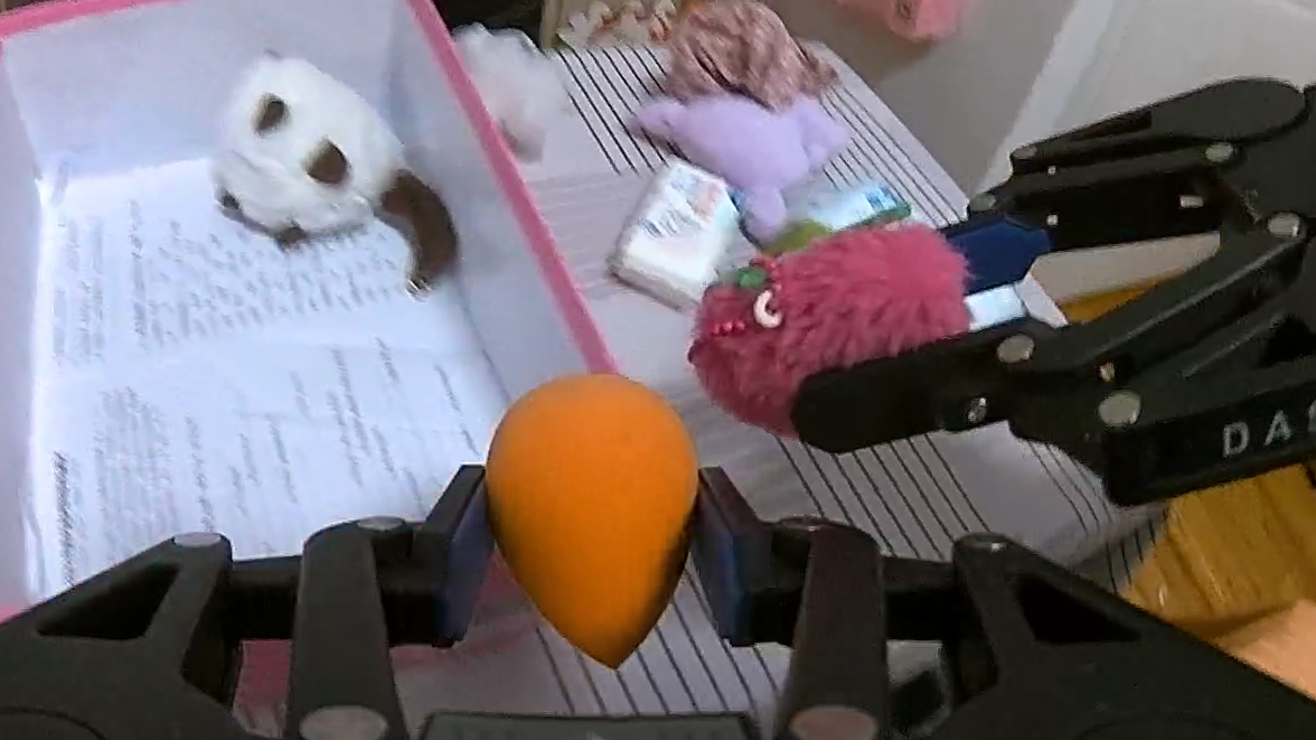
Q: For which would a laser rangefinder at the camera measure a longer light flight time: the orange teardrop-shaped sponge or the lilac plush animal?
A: the lilac plush animal
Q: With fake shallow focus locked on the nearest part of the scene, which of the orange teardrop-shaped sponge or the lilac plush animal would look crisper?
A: the orange teardrop-shaped sponge
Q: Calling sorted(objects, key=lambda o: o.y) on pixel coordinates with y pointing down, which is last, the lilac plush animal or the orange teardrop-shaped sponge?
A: the orange teardrop-shaped sponge
